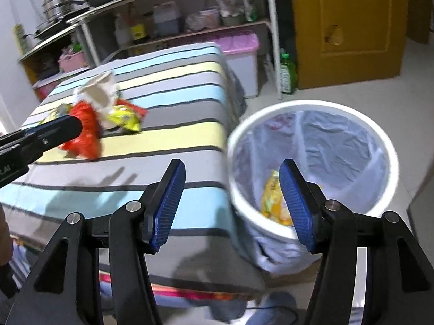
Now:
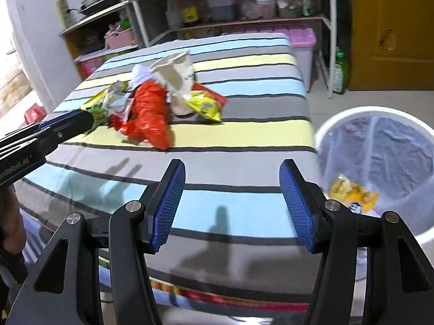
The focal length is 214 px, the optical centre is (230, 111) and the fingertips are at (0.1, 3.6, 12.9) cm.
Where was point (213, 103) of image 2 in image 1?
[131, 115]
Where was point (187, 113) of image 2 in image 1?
[113, 126]
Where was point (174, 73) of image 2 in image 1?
[100, 92]
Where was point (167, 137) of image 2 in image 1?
[94, 149]
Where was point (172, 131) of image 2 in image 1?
[101, 143]
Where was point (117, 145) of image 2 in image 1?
[60, 160]
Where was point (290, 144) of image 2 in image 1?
[195, 145]
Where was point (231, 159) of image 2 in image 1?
[143, 163]
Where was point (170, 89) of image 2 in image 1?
[96, 107]
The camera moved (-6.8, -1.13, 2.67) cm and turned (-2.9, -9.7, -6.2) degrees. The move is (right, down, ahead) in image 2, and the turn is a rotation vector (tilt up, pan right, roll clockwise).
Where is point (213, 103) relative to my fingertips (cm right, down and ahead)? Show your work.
Match in image 1: (131, 115)
Lens distortion: too large to triangulate
Estimated depth ~ 27.2 cm
Right of the camera = (x - centre x) * depth / focal length = (213 - 230) * 27.2 / 214 = -2.2 cm
Down from the camera = (y - centre y) * depth / focal length = (103 - 111) * 27.2 / 214 = -1.0 cm
Offset = (right, down, depth) - fingertips = (-2.2, -1.0, 27.2) - (0.1, 3.6, 12.9) = (-2.3, -4.6, 14.3) cm
Is that point where the fingertips would close? no
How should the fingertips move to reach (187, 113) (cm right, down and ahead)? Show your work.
Match in image 1: (113, 126)
Lens distortion: too large to triangulate
Estimated depth ~ 29.3 cm
Right of the camera = (x - centre x) * depth / focal length = (187 - 230) * 29.3 / 214 = -5.9 cm
Down from the camera = (y - centre y) * depth / focal length = (113 - 111) * 29.3 / 214 = 0.3 cm
Offset = (right, down, depth) - fingertips = (-5.9, 0.3, 29.3) - (0.1, 3.6, 12.9) = (-6.0, -3.3, 16.4) cm
Is that point where the fingertips would close? no
